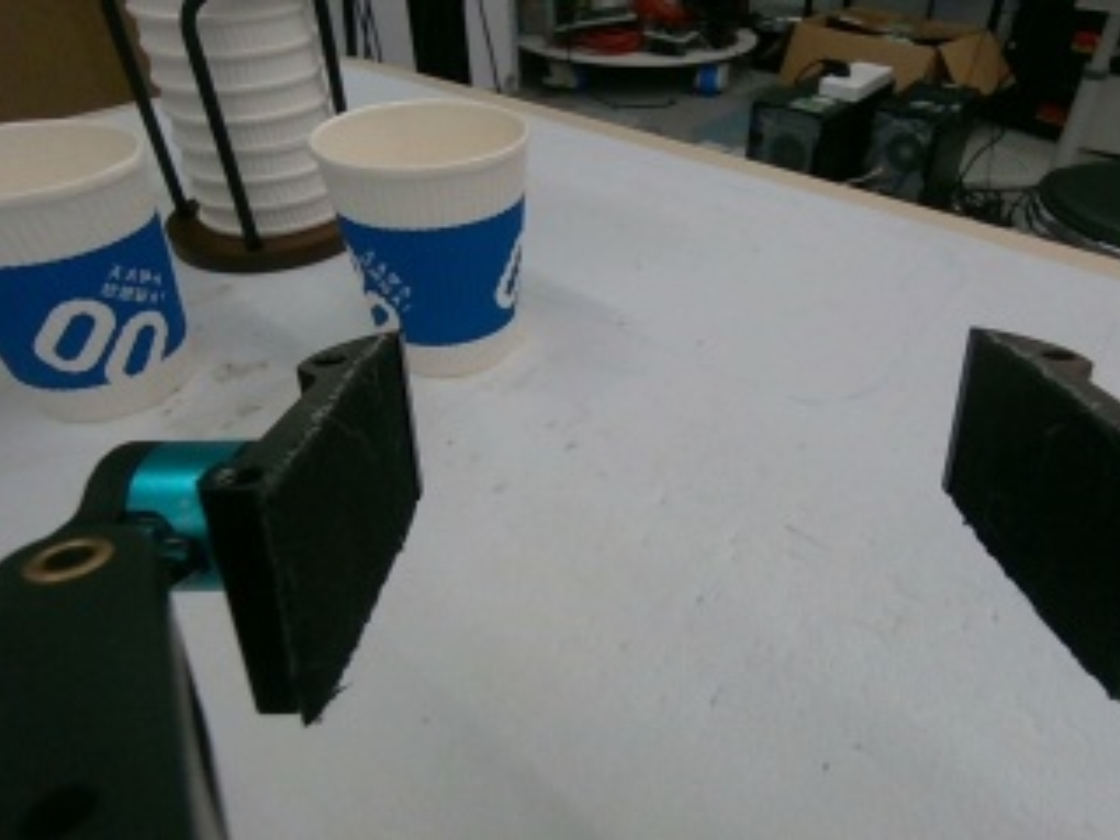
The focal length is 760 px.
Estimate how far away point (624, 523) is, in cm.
25.0
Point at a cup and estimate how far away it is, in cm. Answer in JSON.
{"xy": [19, 201], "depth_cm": 22.7}
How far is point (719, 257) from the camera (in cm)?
40.2
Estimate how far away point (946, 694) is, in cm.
20.2
